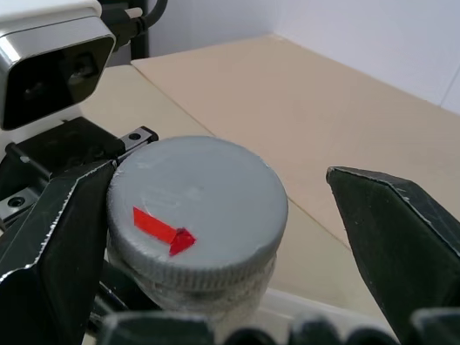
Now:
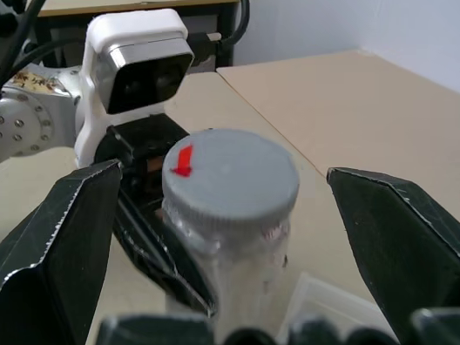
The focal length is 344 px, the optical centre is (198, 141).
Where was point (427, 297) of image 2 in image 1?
on the gripper
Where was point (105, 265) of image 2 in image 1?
on the gripper
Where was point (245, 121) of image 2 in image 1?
[168, 117]
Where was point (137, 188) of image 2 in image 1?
hidden
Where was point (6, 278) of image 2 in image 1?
on the gripper
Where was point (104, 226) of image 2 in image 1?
on the gripper
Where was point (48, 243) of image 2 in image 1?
on the gripper
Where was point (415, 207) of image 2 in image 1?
on the gripper
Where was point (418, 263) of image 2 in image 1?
on the gripper
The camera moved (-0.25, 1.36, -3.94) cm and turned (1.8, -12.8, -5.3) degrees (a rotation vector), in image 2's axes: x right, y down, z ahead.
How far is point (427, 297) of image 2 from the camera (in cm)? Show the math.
In image 1: it moves with the camera, so can't triangulate
Depth by eye ≈ 6.5 cm
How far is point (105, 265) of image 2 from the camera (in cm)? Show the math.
In image 1: it moves with the camera, so can't triangulate
Depth by eye ≈ 8.7 cm
